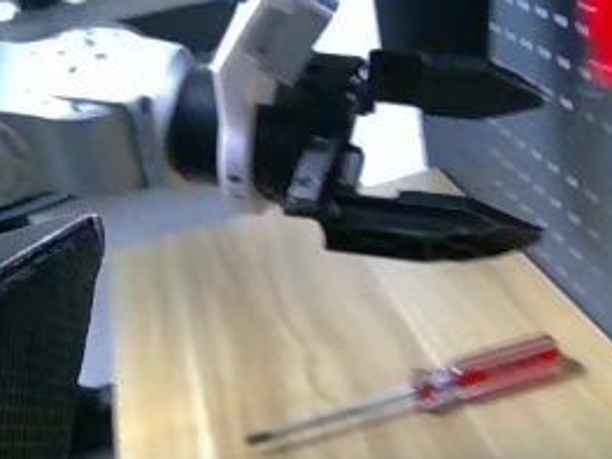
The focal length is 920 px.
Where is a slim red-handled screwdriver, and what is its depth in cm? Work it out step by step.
Location: (524, 362)
Edge pixels: (253, 444), (558, 351)
Span in pixels = √((558 − 253)² + (444 − 351)²) = 319 px
True span ≈ 17.1 cm
Distance = focal length × true span ÷ span in pixels = 920 × 17.1 ÷ 319 = 49.3 cm
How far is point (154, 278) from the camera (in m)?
0.675
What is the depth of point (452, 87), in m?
0.394
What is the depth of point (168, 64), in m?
0.371
